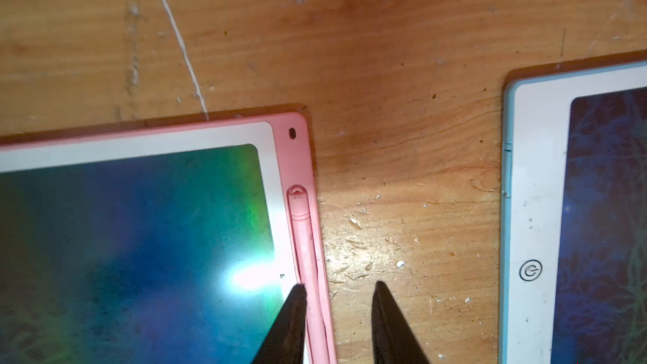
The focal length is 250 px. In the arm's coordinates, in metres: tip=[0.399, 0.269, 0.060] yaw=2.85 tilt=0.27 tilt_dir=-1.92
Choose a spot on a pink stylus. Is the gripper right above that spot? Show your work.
Pink stylus: at (308, 242)
Going straight down, the gripper lands at: (341, 238)
Error right in the image ≈ -0.018 m
Error up in the image ≈ 0.000 m
Image right, in the arm's axes = (cos(yaw), sin(yaw)) = (cos(2.85), sin(2.85)) = (-0.958, 0.287)
Image up, in the arm's axes = (-sin(yaw), cos(yaw)) = (-0.287, -0.958)
Move = error right × image right + error up × image up = -0.018 × (-0.958, 0.287) + 0.000 × (-0.287, -0.958) = (0.017, -0.005) m
New position = tip + move = (0.399, 0.269) + (0.017, -0.005) = (0.416, 0.264) m
Distance to move = √(0.017² + (-0.005)²) = 0.018 m
Lined up (within 0.02 m)? 0.018 < 0.02, so yes
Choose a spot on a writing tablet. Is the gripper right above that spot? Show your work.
Writing tablet: at (296, 151)
Going straight down, the gripper lands at: (341, 238)
Error right in the image ≈ -0.022 m
Error up in the image ≈ 0.047 m
Image right, in the arm's axes = (cos(yaw), sin(yaw)) = (cos(2.85), sin(2.85)) = (-0.958, 0.287)
Image up, in the arm's axes = (-sin(yaw), cos(yaw)) = (-0.287, -0.958)
Move = error right × image right + error up × image up = -0.022 × (-0.958, 0.287) + 0.047 × (-0.287, -0.958) = (0.008, -0.051) m
New position = tip + move = (0.399, 0.269) + (0.008, -0.051) = (0.407, 0.218) m
Distance to move = √(0.008² + (-0.051)²) = 0.052 m
Lined up (within 0.02 m)? 0.052 ≥ 0.02, so no
